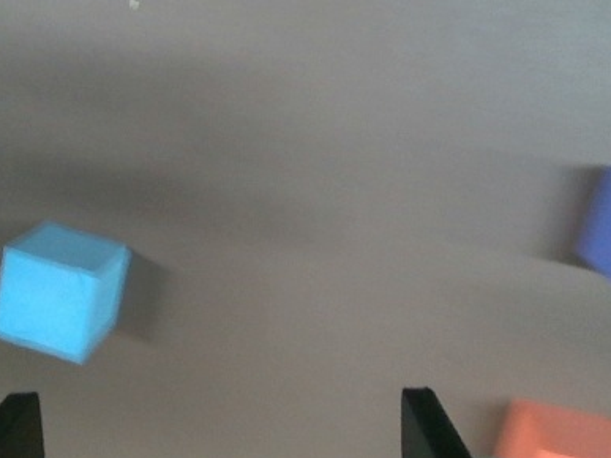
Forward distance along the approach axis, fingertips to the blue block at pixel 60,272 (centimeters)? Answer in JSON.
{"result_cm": 20.8}
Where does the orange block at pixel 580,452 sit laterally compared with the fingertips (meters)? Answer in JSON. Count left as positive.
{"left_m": -0.206}
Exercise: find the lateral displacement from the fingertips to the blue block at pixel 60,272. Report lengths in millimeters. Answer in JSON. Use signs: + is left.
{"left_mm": 111}
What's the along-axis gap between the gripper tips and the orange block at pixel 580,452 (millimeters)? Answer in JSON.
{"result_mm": 189}
